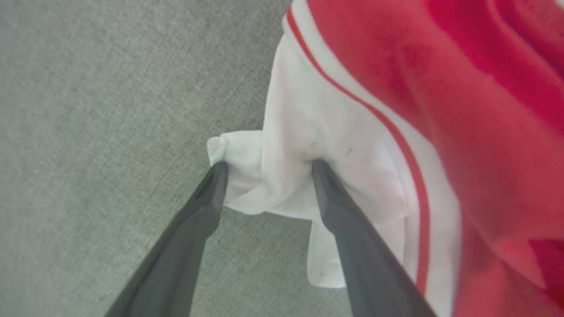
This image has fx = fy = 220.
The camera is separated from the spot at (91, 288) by 99 mm.
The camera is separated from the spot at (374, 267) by 58 mm.
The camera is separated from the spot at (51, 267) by 96 mm.
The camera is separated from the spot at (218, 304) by 100 mm.
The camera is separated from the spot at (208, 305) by 101 mm.
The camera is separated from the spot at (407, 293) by 49 mm.
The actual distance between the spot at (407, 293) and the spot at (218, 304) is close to 88 mm.
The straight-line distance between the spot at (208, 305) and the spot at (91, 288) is 58 mm.
